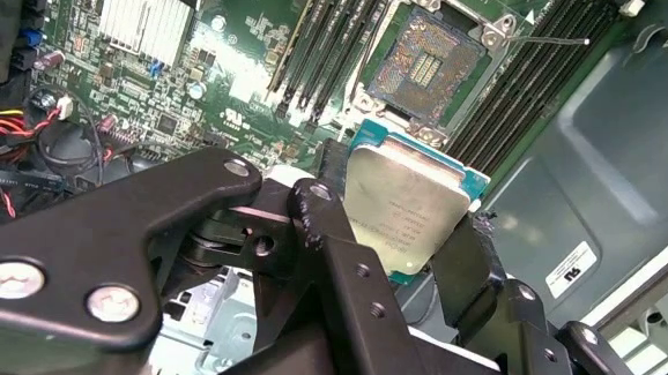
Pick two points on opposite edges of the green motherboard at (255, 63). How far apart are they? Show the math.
Actual span ≈ 32.9 cm
Endpoints: (61, 63), (593, 63)
Apparent span = 593 - 61 = 532 px
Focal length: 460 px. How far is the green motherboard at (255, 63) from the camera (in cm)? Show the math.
Depth = focal length · actual span / apparent span = 460 · 32.9 / 532 = 28.4 cm
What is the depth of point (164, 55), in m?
0.274
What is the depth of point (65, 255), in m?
0.063
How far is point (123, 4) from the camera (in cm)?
25.5
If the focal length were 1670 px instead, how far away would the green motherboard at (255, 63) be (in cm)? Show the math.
Depth = focal length · actual span / apparent span = 1670 · 32.9 / 532 = 103.3 cm
